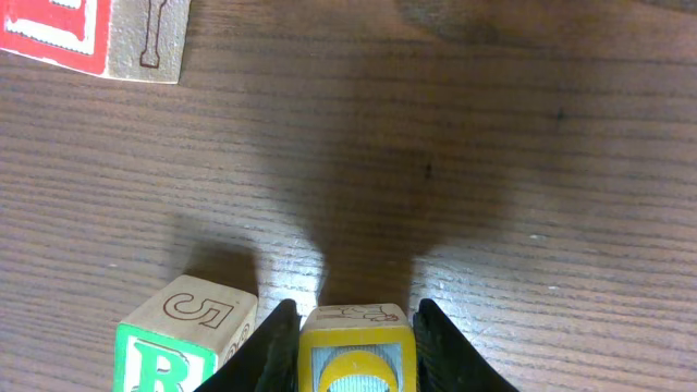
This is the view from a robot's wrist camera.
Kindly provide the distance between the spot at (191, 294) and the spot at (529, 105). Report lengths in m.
0.118 metres
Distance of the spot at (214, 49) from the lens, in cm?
10.5 centimetres
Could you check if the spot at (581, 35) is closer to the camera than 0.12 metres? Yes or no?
yes
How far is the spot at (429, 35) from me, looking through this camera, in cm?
9.7 centimetres
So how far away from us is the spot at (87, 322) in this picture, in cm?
13.7 centimetres
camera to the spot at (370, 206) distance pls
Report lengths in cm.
11.0 centimetres
